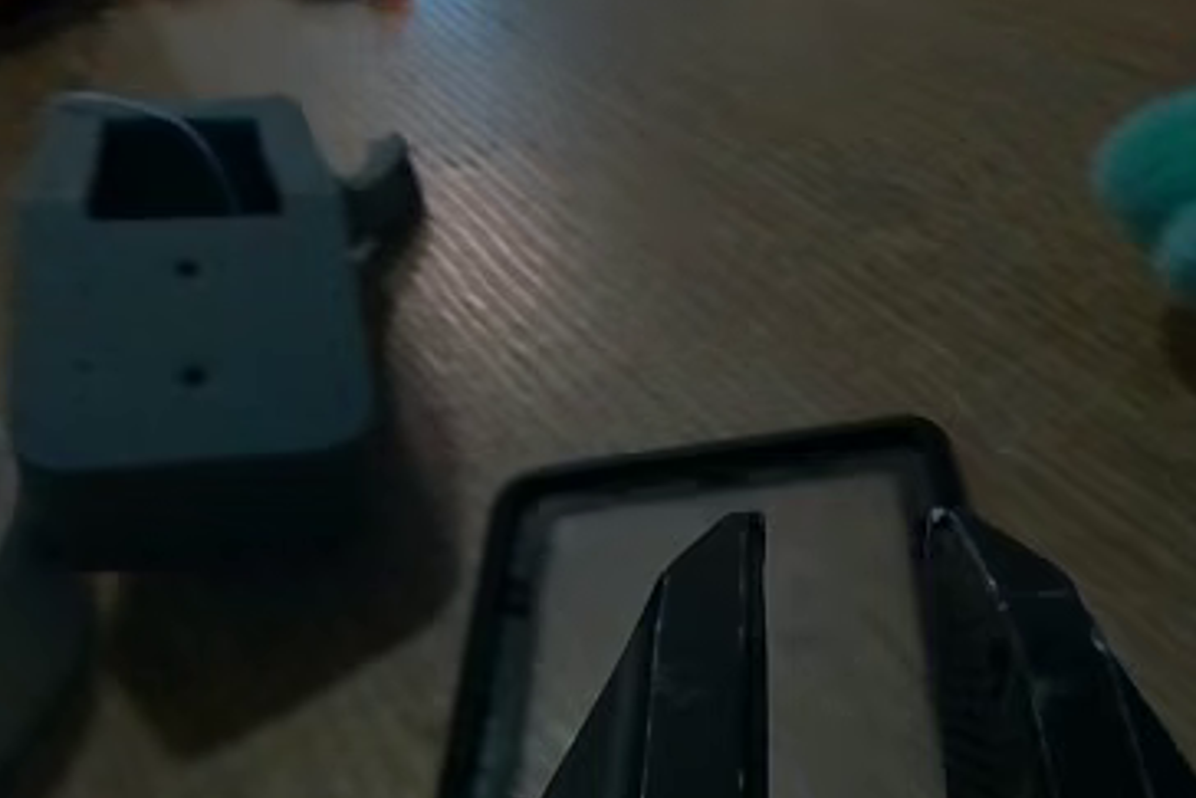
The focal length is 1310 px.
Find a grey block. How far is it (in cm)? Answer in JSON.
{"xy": [192, 303], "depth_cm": 18.5}
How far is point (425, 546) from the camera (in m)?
0.194
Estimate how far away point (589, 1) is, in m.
0.339
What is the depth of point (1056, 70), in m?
0.267
